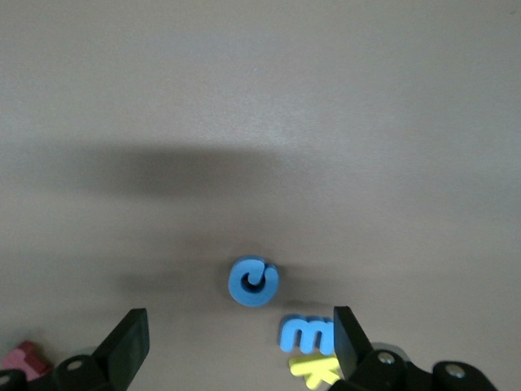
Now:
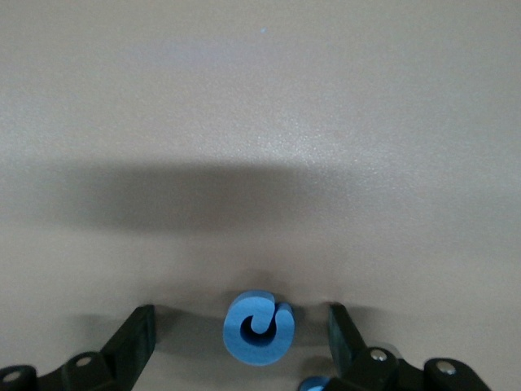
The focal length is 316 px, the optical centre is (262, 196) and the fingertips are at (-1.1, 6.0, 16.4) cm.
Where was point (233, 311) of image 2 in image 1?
[235, 269]
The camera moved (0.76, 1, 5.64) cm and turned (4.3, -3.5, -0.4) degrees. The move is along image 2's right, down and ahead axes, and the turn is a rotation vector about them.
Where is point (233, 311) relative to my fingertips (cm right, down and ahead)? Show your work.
Match in image 1: (235, 269)
Lens distortion: small
Corrected for the turn = (235, 269) rotated by (-4.3, 3.5, 0.4) degrees = (253, 294)
Disparity in x = 253 − 233 = 20 px
Pixels from centre = 253 − 262 = -9 px
Depth = (focal length × move right − pixels from centre × move ahead) ÷ disparity = (316 × 0.76 − (-9) × 5.64) ÷ 20 = (240.16 − (-50.76)) ÷ 20 = 290.92 ÷ 20 = 14.5 cm
Right of the camera = (x − centre x) × depth ÷ focal length = (233 − 262) × 14.5 ÷ 316 = -1.3 cm
Down from the camera = (y − centre y) × depth ÷ focal length = (311 − 196) × 14.5 ÷ 316 = 5.3 cm
Offset = (right, down, depth) − fingertips = (-1.3, 5.3, 14.5) − (-1.1, 6.0, 16.4) = (-0.2, -0.7, -1.9) cm
Would closing now pinch that exact spot? yes
